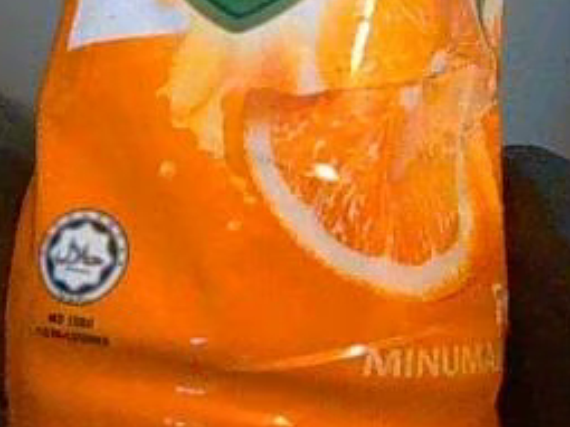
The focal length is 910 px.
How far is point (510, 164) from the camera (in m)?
0.09
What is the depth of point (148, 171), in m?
0.08
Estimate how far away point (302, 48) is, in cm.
7.8
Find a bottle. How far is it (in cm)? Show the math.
Pixel: (273, 34)
Endpoints: (55, 37), (498, 74)
Apparent size = √((498 - 55)² + (74 - 37)²) = 445 px
Physical size ≈ 4.1 cm
Depth = focal length · physical size / apparent size = 910 · 4.1 / 445 = 8.4 cm
